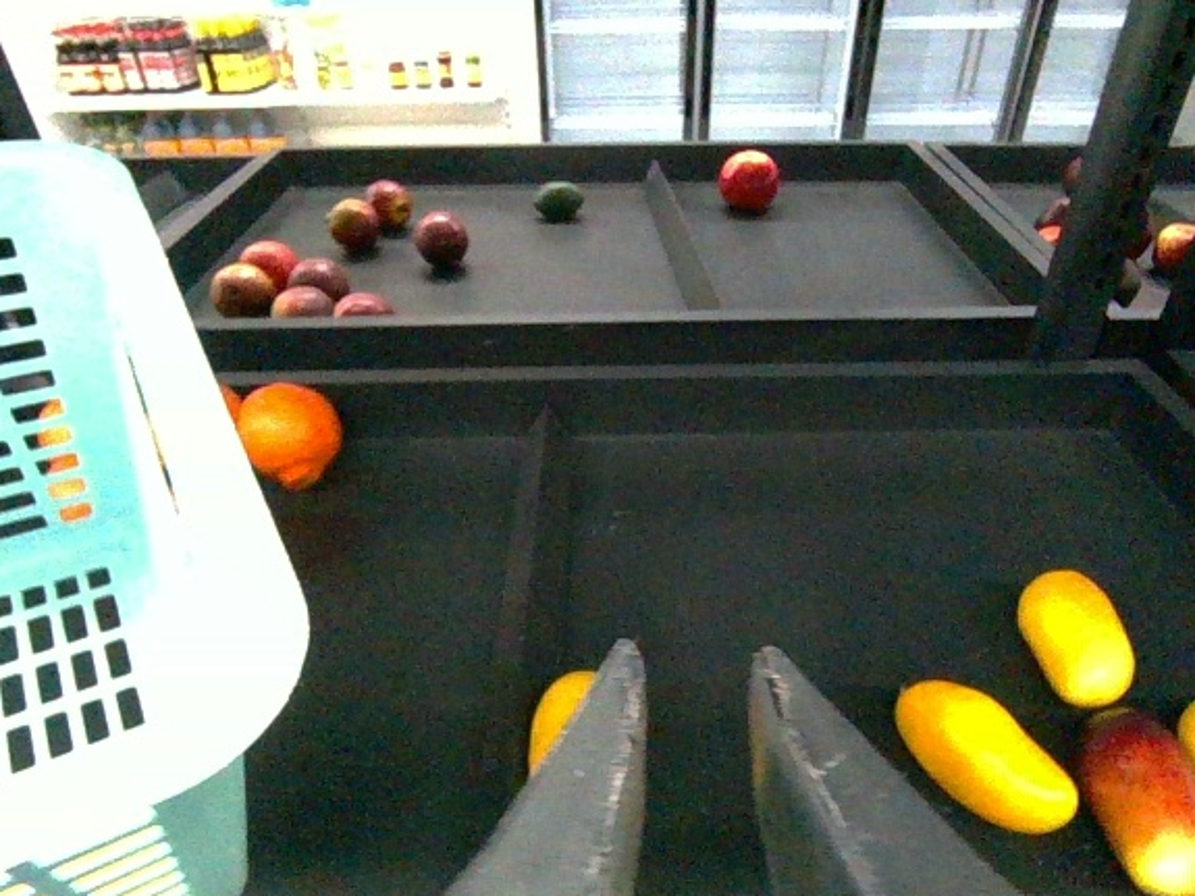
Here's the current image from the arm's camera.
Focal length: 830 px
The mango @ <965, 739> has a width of 6.1 centimeters.
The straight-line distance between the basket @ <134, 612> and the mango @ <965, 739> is 47.4 centimeters.
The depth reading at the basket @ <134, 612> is 40.3 centimeters.
